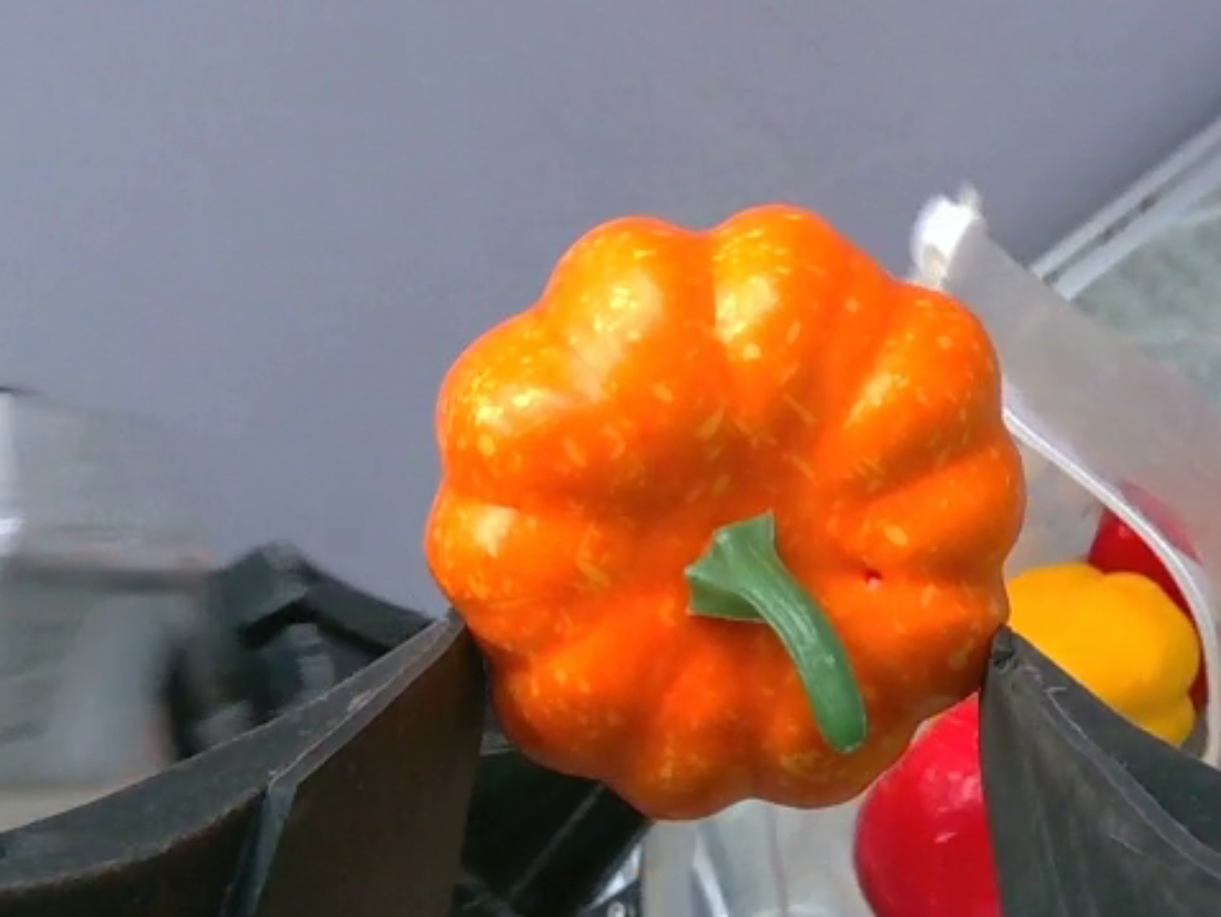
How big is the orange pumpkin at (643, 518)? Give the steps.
Actual size: about 6.9 cm
Opposite edges: (424, 537), (1022, 487)
Size in the image = sqrt((1022 - 424)^2 + (537 - 487)^2) = 600 px
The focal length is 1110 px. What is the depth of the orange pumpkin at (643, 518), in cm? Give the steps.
Distance from the camera = focal length * actual size / size in the image = 1110 * 6.9 / 600 = 12.8 cm
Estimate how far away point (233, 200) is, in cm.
42.6
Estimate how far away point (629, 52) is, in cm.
44.1
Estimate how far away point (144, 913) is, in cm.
6.6
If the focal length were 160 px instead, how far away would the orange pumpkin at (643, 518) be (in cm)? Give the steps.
Distance from the camera = focal length * actual size / size in the image = 160 * 6.9 / 600 = 1.8 cm
